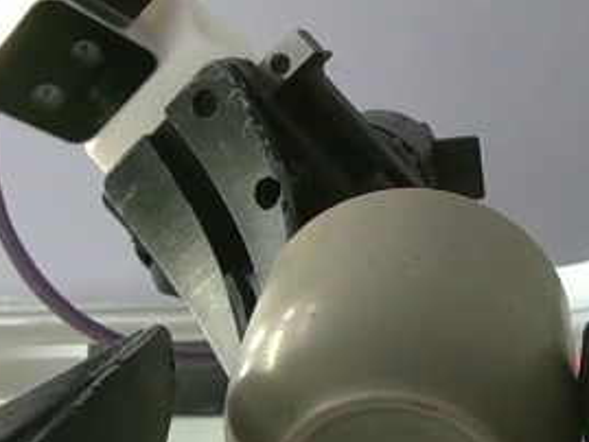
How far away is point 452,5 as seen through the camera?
69.0 cm

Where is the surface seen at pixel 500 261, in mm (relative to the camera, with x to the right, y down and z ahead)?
(35, 7, 142)

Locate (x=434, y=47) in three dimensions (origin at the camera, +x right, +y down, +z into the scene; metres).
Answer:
(0.117, -0.145, 0.711)

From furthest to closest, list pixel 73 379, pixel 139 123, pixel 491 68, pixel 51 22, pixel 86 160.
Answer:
pixel 86 160 → pixel 491 68 → pixel 139 123 → pixel 51 22 → pixel 73 379

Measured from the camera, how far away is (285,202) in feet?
0.706

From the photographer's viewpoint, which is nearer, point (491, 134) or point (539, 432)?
point (539, 432)

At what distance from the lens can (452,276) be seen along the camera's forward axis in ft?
0.442

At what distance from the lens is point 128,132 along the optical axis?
27.3 cm

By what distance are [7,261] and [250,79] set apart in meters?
0.674

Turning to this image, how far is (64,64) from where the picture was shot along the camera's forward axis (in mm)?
257

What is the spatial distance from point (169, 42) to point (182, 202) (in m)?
0.059

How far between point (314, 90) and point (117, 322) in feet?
2.101

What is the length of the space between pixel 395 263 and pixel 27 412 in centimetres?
5.9

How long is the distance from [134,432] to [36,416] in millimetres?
29

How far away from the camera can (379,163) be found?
24.8cm

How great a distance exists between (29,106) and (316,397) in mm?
170

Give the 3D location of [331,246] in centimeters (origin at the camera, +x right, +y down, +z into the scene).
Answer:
(0.7, 0.4, 14.7)

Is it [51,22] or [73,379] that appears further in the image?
[51,22]

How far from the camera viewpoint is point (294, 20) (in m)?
0.711

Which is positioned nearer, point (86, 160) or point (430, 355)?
point (430, 355)

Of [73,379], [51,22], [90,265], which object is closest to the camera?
[73,379]

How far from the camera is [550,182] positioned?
0.775 m

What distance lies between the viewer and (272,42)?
0.723 metres
